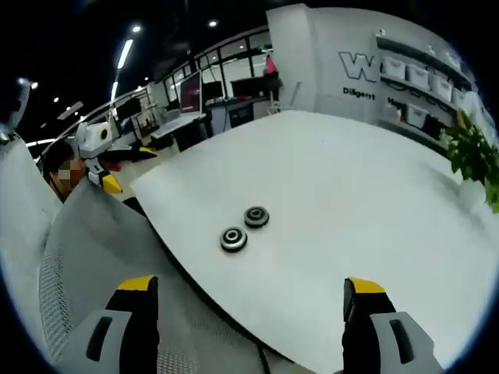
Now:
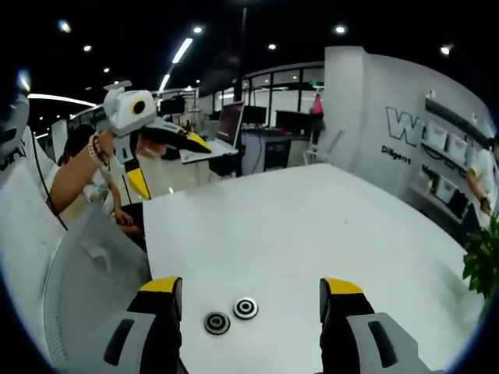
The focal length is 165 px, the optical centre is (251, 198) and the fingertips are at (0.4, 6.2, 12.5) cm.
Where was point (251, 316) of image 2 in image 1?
[263, 222]
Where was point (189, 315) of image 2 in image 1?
[203, 241]
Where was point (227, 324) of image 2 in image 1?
[243, 235]
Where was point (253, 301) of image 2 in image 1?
[262, 207]
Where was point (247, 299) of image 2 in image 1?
[256, 207]
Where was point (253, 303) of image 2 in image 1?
[263, 209]
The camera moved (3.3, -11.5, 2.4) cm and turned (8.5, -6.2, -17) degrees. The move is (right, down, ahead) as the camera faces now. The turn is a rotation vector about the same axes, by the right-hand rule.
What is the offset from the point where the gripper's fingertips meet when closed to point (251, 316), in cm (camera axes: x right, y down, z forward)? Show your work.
Match in image 1: (263, 222)
Lens distortion: too large to triangulate
Depth: about 22.8 cm
Right of the camera: about 0.0 cm
Down from the camera: about 20.1 cm
From the fingertips = (right, down, depth) - fingertips = (0.0, 20.1, 22.8) - (0.4, 6.2, 12.5) = (-0.4, 13.9, 10.3) cm
Would the fingertips close on that exact spot? no
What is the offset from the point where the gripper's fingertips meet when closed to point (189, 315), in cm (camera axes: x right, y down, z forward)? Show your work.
Match in image 1: (203, 241)
Lens distortion: too large to triangulate
Depth: about 22.6 cm
Right of the camera: about -11.2 cm
Down from the camera: about 21.1 cm
From the fingertips = (right, down, depth) - fingertips = (-11.2, 21.1, 22.6) - (0.4, 6.2, 12.5) = (-11.6, 14.9, 10.1) cm
Would the fingertips close on that exact spot? no
